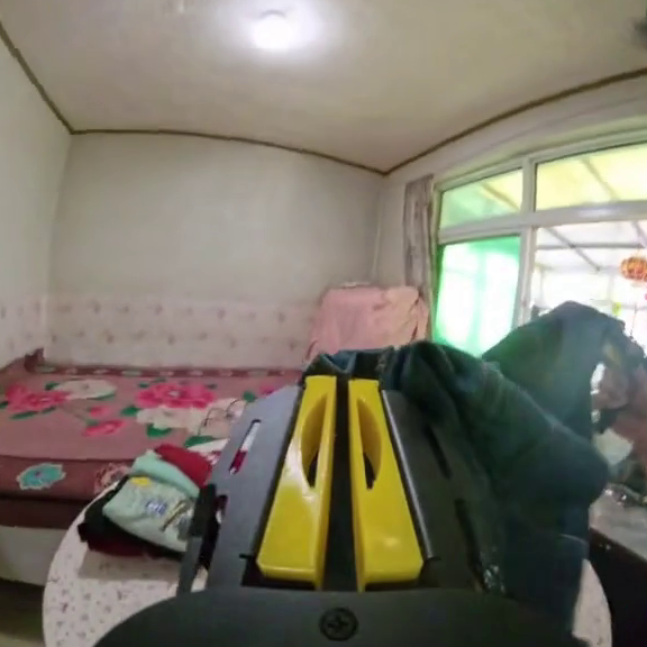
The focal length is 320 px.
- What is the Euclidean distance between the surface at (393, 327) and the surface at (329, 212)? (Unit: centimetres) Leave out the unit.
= 143.2
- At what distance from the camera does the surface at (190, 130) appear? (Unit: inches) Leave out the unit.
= 97.1
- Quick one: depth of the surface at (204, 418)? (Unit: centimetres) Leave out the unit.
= 149.8
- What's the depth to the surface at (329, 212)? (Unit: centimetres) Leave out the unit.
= 302.5
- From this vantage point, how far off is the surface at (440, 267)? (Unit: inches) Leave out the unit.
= 98.8
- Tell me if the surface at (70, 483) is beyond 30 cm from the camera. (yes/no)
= Yes.
